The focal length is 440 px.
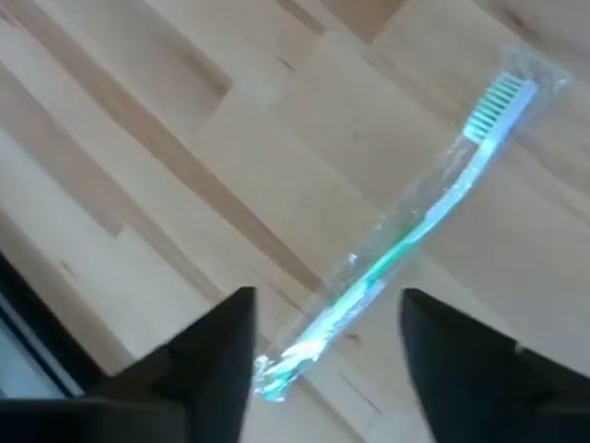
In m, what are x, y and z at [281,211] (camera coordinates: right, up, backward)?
(-0.007, 0.004, -0.213)

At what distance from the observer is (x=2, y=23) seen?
0.861ft

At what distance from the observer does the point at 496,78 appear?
0.573 feet

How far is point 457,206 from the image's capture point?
18.5 cm

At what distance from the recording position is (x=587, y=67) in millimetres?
164

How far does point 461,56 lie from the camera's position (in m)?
0.179

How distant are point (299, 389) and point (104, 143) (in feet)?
0.553

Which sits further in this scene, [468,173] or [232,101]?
[232,101]

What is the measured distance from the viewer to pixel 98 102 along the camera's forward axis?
24.4 cm

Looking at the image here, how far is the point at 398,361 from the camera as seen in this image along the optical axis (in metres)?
0.200

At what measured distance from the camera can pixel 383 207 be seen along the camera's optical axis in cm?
19.6

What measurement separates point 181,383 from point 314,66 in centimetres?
17.0

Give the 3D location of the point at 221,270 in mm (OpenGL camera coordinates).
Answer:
(-38, -25, -228)

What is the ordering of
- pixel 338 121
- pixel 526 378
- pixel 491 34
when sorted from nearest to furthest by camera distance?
pixel 526 378 → pixel 491 34 → pixel 338 121

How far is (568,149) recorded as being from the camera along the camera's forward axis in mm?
169

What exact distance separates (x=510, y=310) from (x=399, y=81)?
4.20 inches

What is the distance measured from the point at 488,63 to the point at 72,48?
21.5cm

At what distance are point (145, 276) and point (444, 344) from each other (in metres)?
0.199

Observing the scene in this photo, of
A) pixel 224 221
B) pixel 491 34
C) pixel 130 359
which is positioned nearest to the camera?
pixel 491 34

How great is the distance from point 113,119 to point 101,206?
4.9cm

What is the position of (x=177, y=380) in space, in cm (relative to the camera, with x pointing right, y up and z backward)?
(-1.6, -2.2, -6.1)

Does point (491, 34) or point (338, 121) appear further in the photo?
point (338, 121)

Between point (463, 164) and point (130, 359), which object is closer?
point (463, 164)
